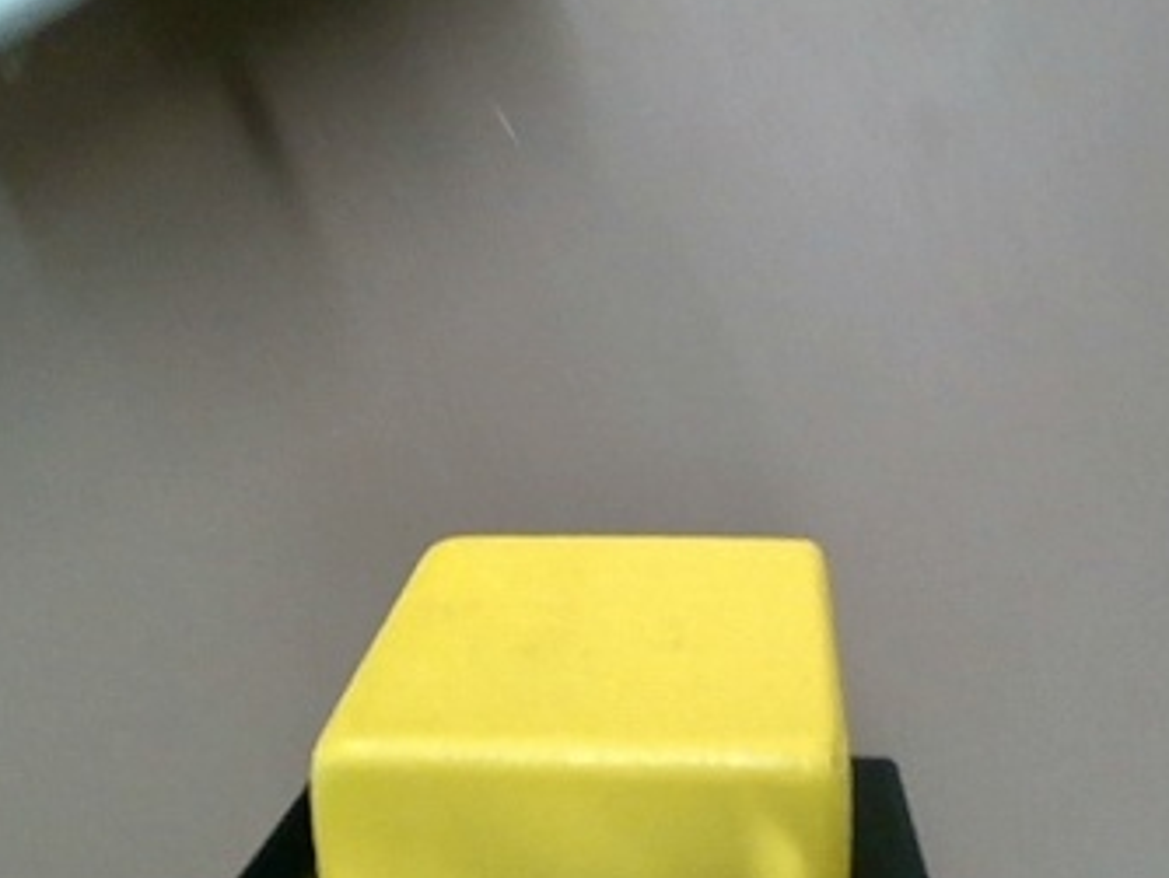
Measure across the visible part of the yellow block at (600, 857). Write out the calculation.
Real size ≈ 4.7 cm
Endpoints: (320, 857), (848, 857)
Size in pixels = 848 − 320 = 528 px
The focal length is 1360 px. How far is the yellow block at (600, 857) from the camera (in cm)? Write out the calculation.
Distance = focal length × real size / size in pixels = 1360 × 4.7 / 528 = 12.1 cm
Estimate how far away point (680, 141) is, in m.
0.38
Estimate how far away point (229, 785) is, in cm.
38.9
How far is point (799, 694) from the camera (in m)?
0.13
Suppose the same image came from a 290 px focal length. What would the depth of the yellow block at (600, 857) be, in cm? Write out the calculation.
Distance = focal length × real size / size in pixels = 290 × 4.7 / 528 = 2.6 cm
